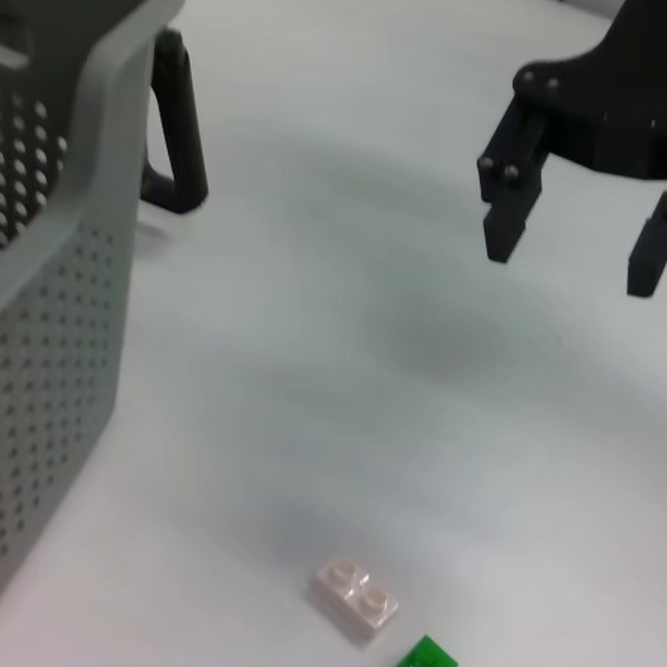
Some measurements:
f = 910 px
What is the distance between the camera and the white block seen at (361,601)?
About 34.4cm from the camera.
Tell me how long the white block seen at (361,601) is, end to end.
Around 3.1cm, longest side.
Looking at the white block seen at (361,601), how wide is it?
It measures about 1.9cm.
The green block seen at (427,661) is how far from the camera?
The green block seen at (427,661) sits about 33.2cm away.
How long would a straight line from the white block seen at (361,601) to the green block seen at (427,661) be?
Approximately 3.2cm.
